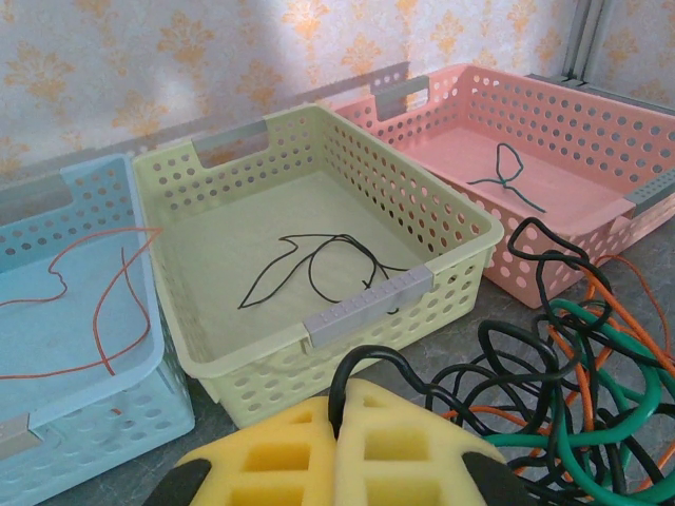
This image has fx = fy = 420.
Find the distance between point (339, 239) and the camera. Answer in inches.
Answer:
roughly 15.5 in
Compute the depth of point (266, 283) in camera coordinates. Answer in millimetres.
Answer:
roughly 365 mm
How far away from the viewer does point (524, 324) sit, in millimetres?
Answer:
roughly 306 mm
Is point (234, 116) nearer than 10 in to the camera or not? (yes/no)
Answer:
no
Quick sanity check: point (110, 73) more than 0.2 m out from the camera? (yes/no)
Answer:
yes
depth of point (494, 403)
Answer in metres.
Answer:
roughly 0.262 m
